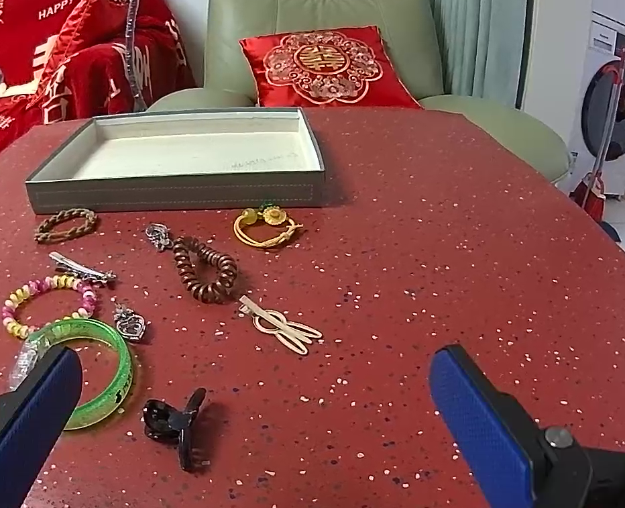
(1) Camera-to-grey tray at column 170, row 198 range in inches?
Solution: 14.0in
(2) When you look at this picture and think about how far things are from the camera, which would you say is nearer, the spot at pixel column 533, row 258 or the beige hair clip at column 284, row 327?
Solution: the beige hair clip at column 284, row 327
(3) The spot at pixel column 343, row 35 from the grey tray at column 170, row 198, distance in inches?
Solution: 36.7in
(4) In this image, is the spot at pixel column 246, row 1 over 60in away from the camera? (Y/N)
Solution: N
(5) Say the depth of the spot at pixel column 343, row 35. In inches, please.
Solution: 41.7in
